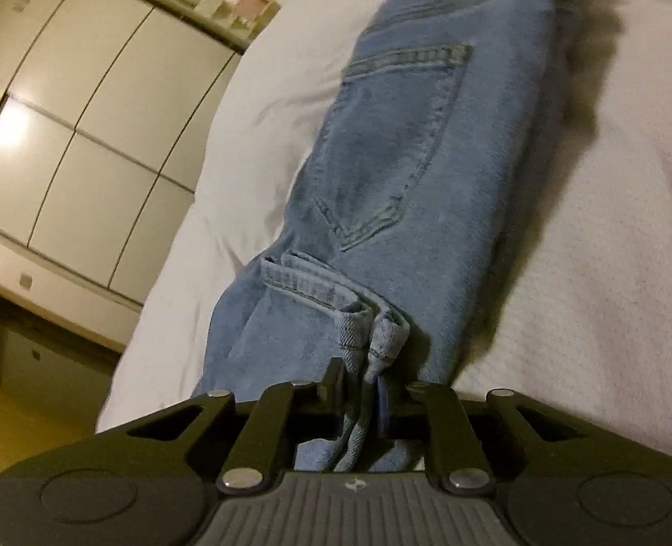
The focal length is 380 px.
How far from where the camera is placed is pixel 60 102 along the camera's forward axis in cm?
147.1

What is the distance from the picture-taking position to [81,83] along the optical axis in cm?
148.2

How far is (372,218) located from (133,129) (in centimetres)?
197.1

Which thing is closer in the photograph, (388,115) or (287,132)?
(388,115)

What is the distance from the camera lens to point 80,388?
2.624 m

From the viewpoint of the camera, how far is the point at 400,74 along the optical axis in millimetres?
154

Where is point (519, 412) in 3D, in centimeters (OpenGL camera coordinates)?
(4.2, -3.2, -7.8)

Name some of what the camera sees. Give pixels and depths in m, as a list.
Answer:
- jeans [411,148]: 0.149 m

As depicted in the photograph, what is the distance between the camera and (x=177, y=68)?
1.648m

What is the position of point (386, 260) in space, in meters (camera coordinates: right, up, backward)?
(0.018, 0.005, -0.141)

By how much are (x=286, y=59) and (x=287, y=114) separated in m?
0.121

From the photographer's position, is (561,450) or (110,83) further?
(110,83)

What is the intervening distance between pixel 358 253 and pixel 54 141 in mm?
2116

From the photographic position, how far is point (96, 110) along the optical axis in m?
1.559

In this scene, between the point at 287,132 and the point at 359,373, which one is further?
the point at 287,132

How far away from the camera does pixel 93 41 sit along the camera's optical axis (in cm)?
143.3

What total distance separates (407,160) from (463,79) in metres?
0.041

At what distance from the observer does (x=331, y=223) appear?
6.79 inches
